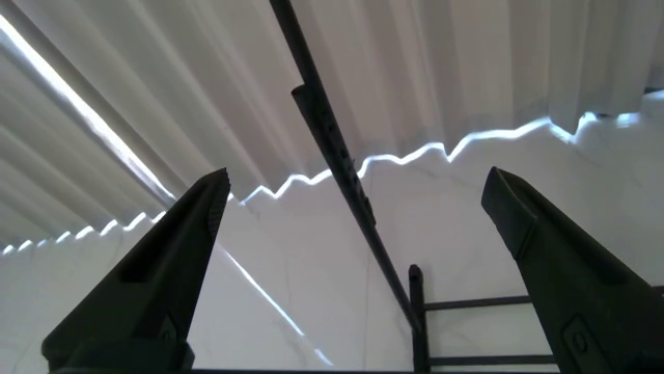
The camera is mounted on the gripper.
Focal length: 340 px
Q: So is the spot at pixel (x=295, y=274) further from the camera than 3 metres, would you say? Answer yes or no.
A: no
